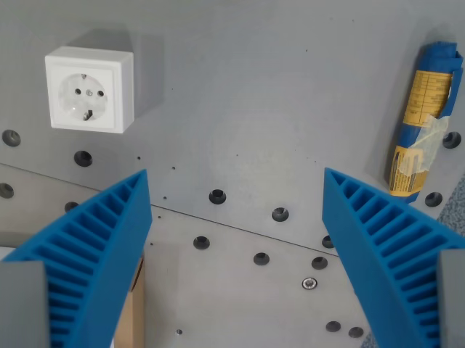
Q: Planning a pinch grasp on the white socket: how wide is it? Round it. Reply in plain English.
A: Around 7 cm across.
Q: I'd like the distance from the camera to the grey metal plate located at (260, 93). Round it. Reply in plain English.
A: 41 cm from the camera.
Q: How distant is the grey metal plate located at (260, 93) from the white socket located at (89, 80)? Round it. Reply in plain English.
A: Roughly 15 cm in a straight line.
